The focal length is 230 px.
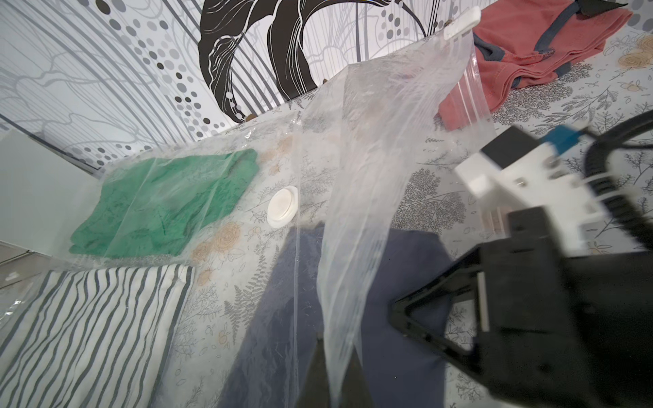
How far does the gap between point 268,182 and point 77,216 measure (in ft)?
1.225

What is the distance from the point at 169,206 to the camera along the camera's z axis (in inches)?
13.87

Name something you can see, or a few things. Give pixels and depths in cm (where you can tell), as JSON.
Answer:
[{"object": "round white valve", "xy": [283, 206], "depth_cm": 32.4}, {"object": "white clip", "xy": [461, 21]}, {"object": "clear bag", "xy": [389, 106]}]

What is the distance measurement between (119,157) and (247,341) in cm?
49.2

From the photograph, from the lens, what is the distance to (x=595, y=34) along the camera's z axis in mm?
291

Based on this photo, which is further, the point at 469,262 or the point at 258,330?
the point at 258,330

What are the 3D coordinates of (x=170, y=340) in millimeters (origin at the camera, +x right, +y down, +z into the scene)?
(-188, 148, 269)

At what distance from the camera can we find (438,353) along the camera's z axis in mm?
128

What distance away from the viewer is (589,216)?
0.116 metres

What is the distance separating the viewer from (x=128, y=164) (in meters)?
0.472

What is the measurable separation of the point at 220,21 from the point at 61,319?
0.485m

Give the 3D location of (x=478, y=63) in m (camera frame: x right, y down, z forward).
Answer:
(0.207, -0.187, 0.324)

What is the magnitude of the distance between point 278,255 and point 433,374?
7.54 inches

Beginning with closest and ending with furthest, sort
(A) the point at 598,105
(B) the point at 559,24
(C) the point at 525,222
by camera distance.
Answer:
(C) the point at 525,222 < (A) the point at 598,105 < (B) the point at 559,24

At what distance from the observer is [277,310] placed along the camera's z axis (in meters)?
0.249

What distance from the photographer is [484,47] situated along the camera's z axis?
336 mm

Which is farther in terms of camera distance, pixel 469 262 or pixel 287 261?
pixel 287 261

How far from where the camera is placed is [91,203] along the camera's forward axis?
0.445m
